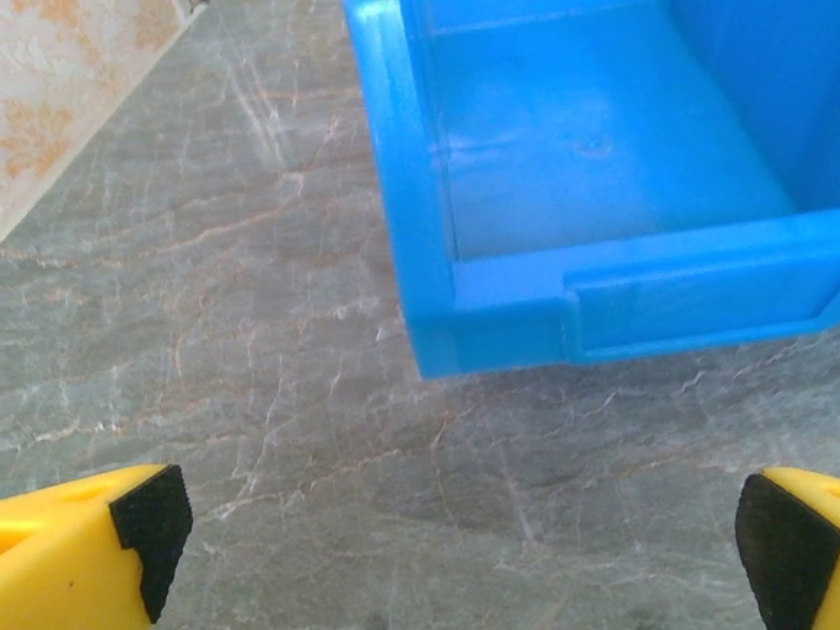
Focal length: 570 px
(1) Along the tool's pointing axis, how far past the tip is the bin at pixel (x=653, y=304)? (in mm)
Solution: 52 mm
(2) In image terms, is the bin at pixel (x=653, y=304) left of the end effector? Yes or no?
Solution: no
